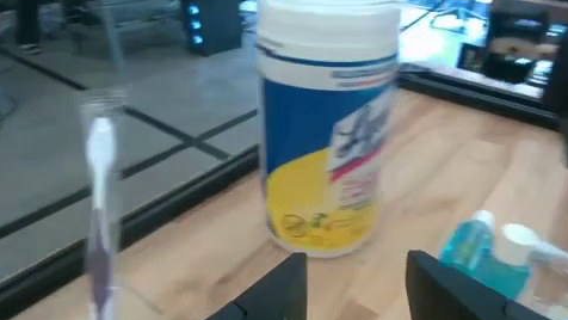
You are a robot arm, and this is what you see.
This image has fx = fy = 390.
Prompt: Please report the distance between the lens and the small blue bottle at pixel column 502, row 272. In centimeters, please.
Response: Close to 27.0 cm.

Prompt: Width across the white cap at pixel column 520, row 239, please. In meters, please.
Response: 0.020 m wide.

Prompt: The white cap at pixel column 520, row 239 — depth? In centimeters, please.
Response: About 25.7 cm from the camera.

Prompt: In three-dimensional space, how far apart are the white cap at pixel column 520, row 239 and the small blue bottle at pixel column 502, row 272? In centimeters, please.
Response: Roughly 2.8 cm.

